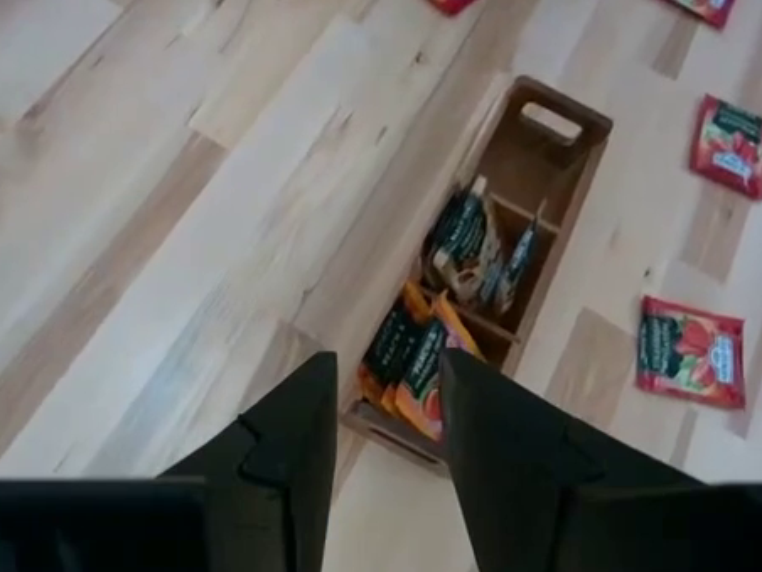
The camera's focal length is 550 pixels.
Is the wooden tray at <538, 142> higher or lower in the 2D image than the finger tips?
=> higher
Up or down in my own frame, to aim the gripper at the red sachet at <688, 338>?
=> down
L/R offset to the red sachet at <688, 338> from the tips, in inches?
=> 8.9 inches right
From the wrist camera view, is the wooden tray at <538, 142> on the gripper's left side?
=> nope
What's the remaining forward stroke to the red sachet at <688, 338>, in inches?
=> 9.5 inches
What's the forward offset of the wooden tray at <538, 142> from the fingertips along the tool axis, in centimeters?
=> 29.9 centimeters
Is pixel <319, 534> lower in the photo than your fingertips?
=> yep
